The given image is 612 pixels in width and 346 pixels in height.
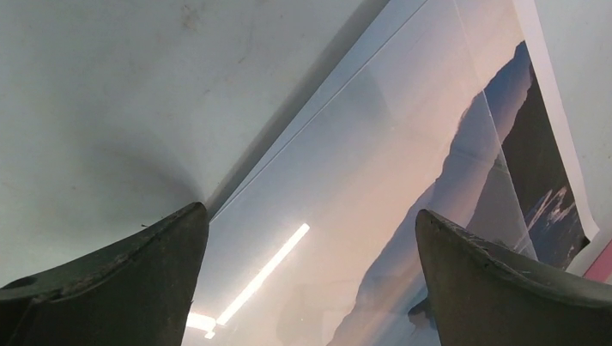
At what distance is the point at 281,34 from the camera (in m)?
0.141

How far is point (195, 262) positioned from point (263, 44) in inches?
3.42

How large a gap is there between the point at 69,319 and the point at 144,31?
0.290 feet

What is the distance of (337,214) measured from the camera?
0.190 m

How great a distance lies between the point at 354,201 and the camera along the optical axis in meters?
0.192

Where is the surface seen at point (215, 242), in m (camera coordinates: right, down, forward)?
(-0.039, 0.030, 0.160)

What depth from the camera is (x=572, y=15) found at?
0.762 ft

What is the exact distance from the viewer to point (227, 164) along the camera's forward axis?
0.149 m

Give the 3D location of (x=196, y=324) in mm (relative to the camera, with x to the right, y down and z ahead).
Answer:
(-51, 71, 171)

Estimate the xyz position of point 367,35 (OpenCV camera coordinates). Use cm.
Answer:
(2.7, -6.0, 16.0)

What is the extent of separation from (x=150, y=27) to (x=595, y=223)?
0.471m

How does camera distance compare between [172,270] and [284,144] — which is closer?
[172,270]

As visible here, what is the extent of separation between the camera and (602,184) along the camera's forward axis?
365 mm

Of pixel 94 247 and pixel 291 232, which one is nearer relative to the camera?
pixel 94 247

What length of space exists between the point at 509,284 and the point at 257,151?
4.12 inches

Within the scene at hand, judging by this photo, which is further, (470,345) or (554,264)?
(554,264)

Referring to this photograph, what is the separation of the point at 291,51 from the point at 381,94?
5.2cm

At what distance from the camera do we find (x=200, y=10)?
0.408ft

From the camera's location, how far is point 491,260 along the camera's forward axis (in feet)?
0.296

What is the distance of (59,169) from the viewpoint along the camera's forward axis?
0.121m

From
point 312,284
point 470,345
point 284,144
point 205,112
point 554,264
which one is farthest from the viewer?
point 554,264

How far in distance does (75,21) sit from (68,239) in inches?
2.87

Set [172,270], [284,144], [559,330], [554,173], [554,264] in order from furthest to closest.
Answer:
[554,264]
[554,173]
[284,144]
[172,270]
[559,330]
